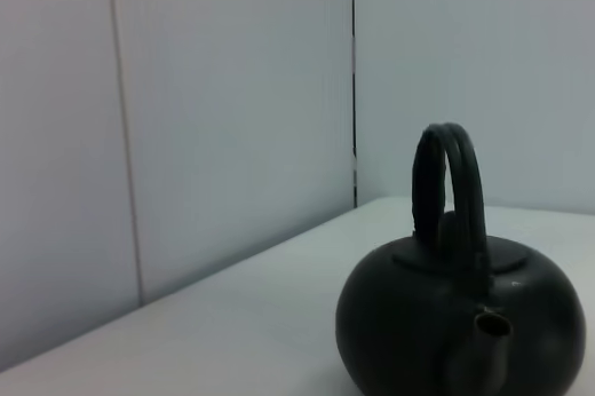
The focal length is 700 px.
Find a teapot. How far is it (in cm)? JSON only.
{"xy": [463, 342], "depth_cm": 31.5}
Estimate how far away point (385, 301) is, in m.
0.351
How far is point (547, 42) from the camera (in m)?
0.770
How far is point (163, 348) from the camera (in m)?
0.481
